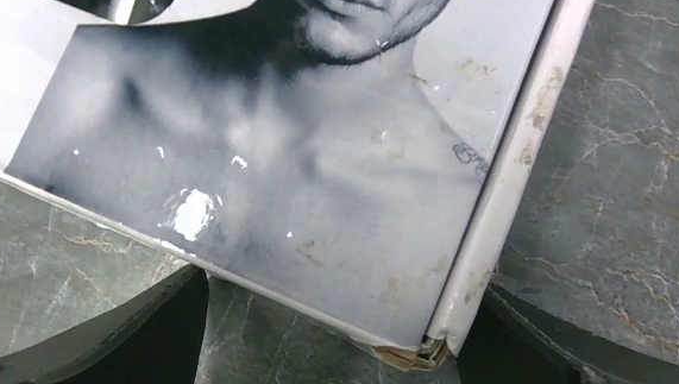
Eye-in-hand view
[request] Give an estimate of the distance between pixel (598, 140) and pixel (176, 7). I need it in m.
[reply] Approx. 0.127 m
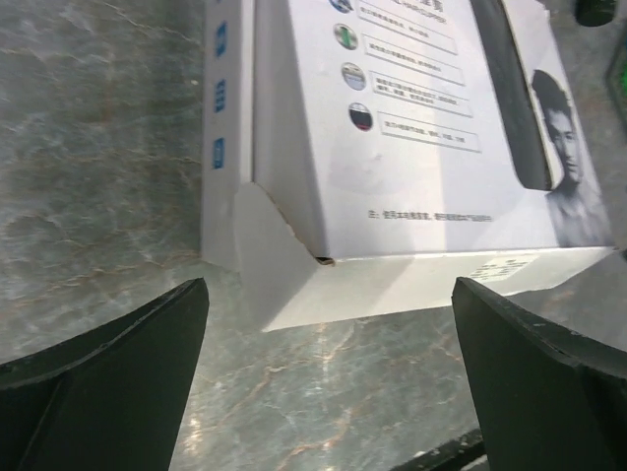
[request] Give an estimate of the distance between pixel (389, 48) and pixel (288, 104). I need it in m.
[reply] Approx. 0.070 m
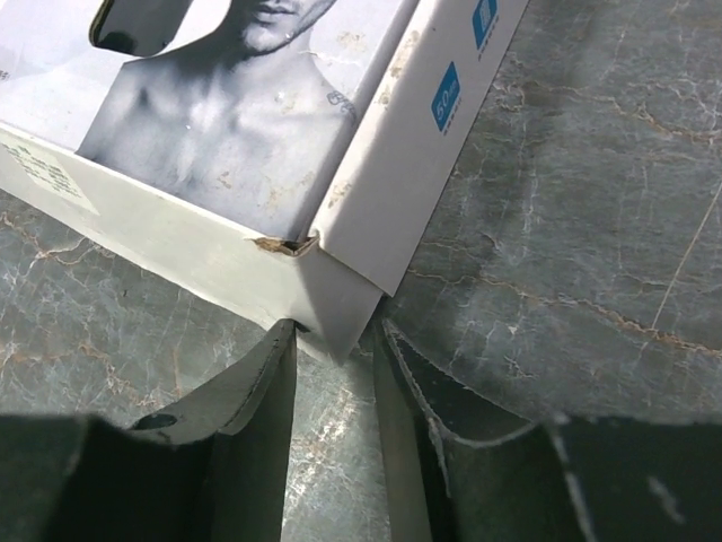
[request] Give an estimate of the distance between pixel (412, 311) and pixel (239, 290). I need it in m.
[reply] Approx. 0.058 m
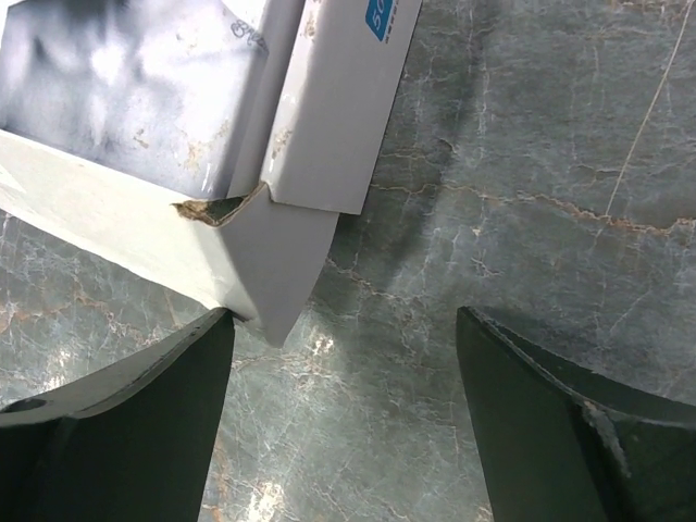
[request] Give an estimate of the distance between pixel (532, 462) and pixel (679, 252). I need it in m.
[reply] Approx. 0.081 m
